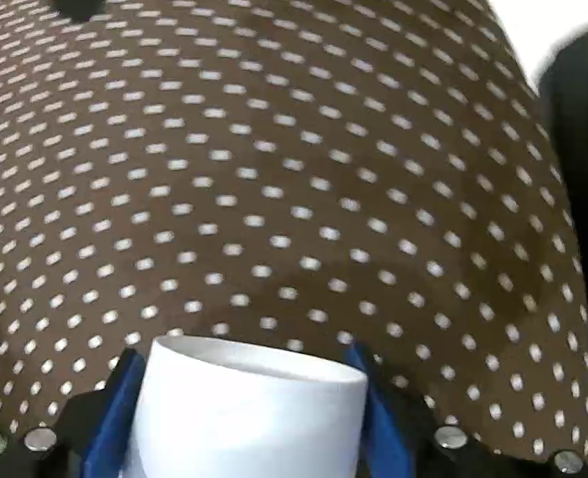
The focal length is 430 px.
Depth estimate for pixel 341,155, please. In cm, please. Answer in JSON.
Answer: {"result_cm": 15.4}
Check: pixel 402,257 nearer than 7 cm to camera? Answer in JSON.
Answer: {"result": false}
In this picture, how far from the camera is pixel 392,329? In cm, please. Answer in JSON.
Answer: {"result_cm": 14.3}
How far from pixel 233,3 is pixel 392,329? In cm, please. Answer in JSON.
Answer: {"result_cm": 15.1}
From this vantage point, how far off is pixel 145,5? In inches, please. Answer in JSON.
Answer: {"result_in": 6.8}
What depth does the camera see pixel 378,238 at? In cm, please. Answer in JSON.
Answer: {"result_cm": 14.8}
